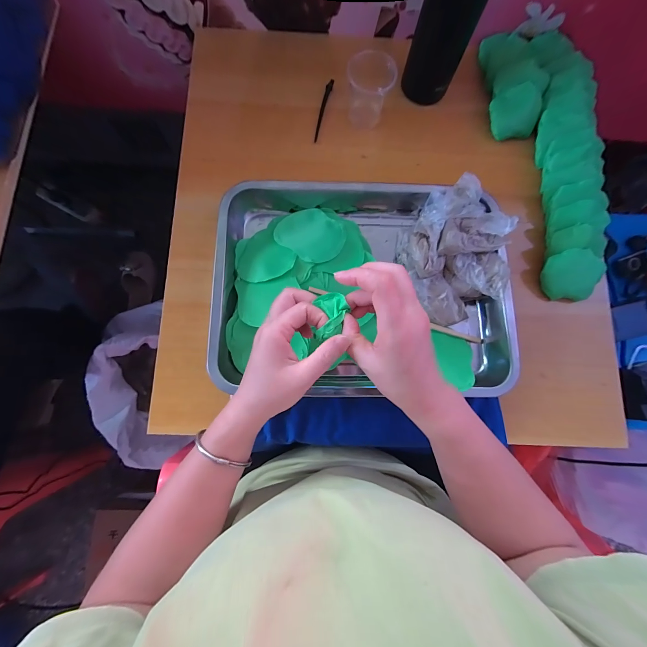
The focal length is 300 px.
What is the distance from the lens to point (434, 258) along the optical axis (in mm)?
360

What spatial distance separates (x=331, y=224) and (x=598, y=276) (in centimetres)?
36.4

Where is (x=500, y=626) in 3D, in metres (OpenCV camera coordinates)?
(0.096, 0.164, 0.162)

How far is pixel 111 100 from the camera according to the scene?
2.072ft

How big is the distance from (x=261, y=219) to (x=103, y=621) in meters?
0.414

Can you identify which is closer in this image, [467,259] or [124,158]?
[467,259]

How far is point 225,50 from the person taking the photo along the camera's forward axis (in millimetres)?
493

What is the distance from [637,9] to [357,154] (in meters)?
1.535

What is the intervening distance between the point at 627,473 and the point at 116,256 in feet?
4.381

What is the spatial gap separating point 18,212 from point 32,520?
0.865 m

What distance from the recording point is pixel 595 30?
1.172 meters

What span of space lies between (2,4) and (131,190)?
0.563 metres

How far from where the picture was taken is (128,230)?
0.880 m

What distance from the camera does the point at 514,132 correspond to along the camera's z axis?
0.460 m

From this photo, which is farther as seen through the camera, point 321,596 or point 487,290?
point 487,290

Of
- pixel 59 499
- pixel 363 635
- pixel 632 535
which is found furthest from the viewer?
pixel 59 499

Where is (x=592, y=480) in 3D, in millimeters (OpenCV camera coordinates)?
(602, 353, 668)

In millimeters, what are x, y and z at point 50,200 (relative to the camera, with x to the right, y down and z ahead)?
(-824, -372, 901)

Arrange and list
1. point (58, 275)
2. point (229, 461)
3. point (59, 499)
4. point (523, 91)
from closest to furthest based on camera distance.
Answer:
point (229, 461) → point (523, 91) → point (58, 275) → point (59, 499)

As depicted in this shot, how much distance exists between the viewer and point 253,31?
503 mm

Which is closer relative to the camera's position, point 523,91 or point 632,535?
point 523,91

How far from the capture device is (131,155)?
2.895ft

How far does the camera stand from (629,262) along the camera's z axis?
1.782 ft
